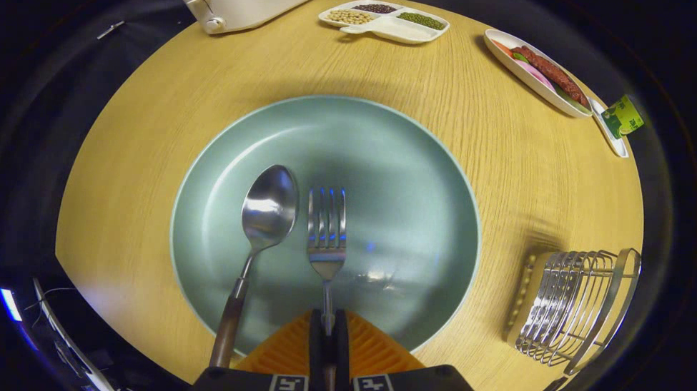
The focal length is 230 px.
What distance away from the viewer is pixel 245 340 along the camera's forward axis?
0.116 m

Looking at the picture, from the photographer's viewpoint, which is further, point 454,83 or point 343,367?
point 454,83

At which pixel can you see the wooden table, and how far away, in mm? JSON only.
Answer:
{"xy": [498, 142], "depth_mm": 173}

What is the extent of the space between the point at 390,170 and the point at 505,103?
0.171 m

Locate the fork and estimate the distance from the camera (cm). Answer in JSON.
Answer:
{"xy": [327, 232], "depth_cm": 14.3}

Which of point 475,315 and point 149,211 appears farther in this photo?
point 149,211

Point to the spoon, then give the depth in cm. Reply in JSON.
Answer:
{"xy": [258, 235], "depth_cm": 14.4}

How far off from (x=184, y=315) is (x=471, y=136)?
295mm

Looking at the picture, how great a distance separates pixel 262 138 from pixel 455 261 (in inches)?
6.46

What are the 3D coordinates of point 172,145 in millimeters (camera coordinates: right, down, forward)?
(-171, -65, 181)

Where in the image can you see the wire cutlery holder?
(572, 307)

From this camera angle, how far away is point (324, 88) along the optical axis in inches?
7.50

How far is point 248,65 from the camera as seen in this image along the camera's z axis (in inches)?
8.30

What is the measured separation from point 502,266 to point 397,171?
115 mm

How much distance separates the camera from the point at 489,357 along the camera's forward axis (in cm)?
11.9

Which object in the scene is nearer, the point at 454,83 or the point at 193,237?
the point at 193,237

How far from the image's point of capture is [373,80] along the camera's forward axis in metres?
0.193

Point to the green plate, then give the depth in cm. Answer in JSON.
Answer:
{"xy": [412, 172], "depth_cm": 15.8}

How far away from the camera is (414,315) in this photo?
0.419 ft

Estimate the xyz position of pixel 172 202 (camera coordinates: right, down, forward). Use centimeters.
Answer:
(-15.0, 0.2, 16.0)

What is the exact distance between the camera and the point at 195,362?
0.390ft

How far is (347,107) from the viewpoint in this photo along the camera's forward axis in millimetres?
155
